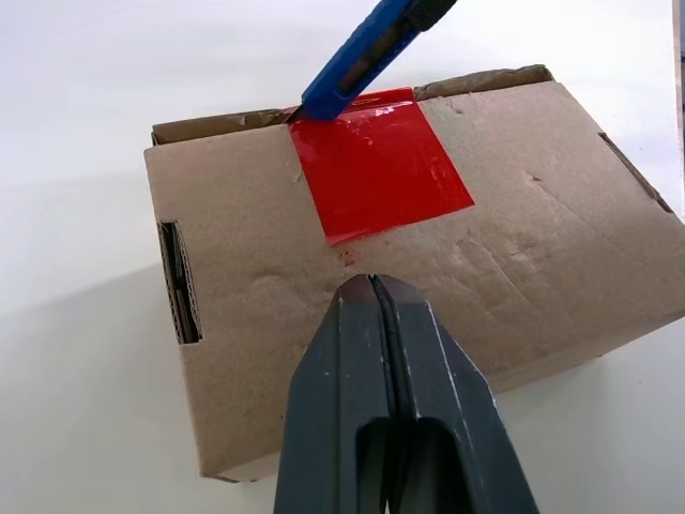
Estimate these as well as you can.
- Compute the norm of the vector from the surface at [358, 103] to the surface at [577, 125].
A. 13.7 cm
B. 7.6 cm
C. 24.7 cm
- B
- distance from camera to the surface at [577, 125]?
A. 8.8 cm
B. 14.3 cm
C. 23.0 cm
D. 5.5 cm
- B
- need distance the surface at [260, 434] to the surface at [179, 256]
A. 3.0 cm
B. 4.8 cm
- B
